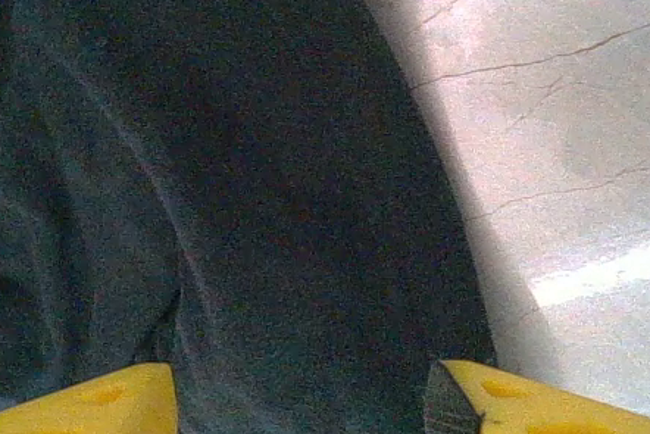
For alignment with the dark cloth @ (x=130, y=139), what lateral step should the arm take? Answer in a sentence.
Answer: The arm's lateral step to align the jaws with the dark cloth is 4.4 centimetres to the left.
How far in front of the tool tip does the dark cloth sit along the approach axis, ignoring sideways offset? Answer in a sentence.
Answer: The fingertips would draw even with the dark cloth after a forward move of 7.3 centimetres.
